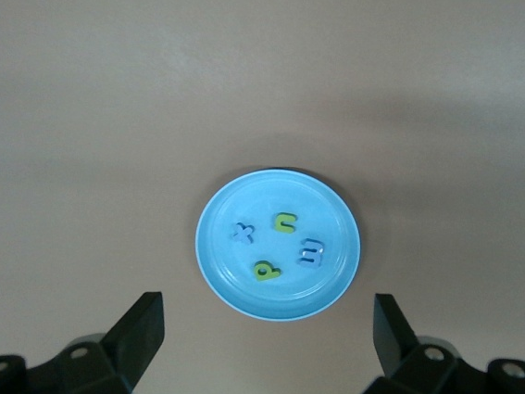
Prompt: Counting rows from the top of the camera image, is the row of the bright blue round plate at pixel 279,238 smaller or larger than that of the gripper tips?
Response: Smaller

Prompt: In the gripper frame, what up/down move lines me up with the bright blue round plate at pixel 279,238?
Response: 40 mm down

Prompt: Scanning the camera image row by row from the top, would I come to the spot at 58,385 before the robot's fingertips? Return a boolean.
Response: False

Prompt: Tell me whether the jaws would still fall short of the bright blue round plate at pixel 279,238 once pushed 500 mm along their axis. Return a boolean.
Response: False

